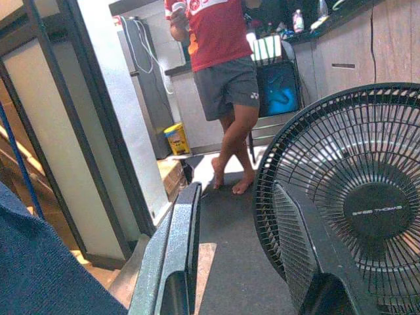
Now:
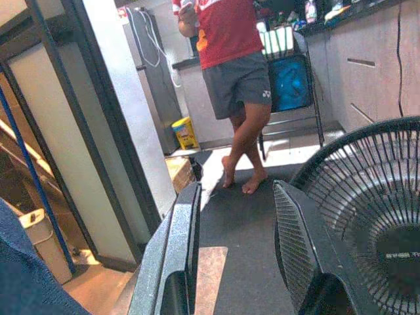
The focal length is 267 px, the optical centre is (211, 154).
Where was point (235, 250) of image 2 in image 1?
[224, 246]
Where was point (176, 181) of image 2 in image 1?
[167, 181]
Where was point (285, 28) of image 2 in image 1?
[273, 36]
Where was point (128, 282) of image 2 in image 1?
[116, 279]
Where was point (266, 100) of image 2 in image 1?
[254, 102]
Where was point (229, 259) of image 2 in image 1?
[217, 254]
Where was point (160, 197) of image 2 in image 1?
[150, 195]
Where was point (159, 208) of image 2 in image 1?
[149, 206]
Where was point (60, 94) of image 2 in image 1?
[54, 90]
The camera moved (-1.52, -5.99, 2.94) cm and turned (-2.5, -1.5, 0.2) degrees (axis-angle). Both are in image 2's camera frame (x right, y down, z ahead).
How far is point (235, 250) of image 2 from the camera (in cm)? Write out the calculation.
Match in image 1: (224, 246)
Lens distortion: small
Corrected for the turn = (224, 246) rotated by (2.5, 1.5, -0.2) degrees = (231, 233)
Shift in y = 233 - 250 = -17 px
Pixels from centre = 233 - 154 = 79 px
Depth = (focal length · move down - pixels from centre · move ahead) / shift = (267 · (-5.99) - 79 · 2.94) / (-17) = (-1599.33 - 232.26) / (-17) = -1831.59 / (-17) = 107.7 cm
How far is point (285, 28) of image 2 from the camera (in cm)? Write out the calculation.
Match in image 1: (273, 36)
Lens distortion: small
Corrected for the turn = (273, 36) rotated by (2.5, 1.5, -0.2) degrees = (281, 21)
Shift in y = 21 - 28 = -7 px, too small to triangulate
Estimated depth ≈ 172.9 cm
